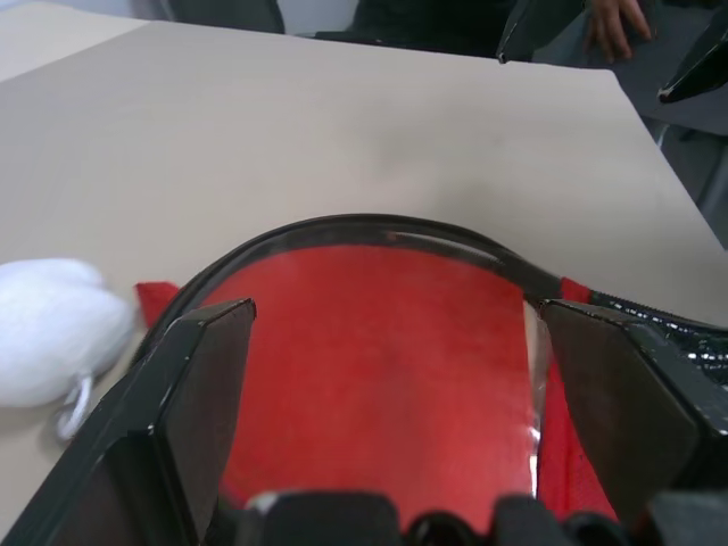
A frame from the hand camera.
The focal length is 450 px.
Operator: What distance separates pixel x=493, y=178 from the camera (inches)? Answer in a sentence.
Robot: The range from the camera to pixel x=493, y=178 is 12.7 in.
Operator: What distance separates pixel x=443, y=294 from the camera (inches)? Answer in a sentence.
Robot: The range from the camera to pixel x=443, y=294 is 8.7 in.
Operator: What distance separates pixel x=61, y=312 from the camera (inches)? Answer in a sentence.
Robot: The range from the camera to pixel x=61, y=312 is 6.6 in.
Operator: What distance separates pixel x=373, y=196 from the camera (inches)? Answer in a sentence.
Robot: The range from the camera to pixel x=373, y=196 is 11.8 in.
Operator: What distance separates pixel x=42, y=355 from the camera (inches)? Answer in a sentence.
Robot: The range from the camera to pixel x=42, y=355 is 6.3 in.
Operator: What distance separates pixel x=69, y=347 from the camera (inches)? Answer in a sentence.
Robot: The range from the camera to pixel x=69, y=347 is 6.6 in.
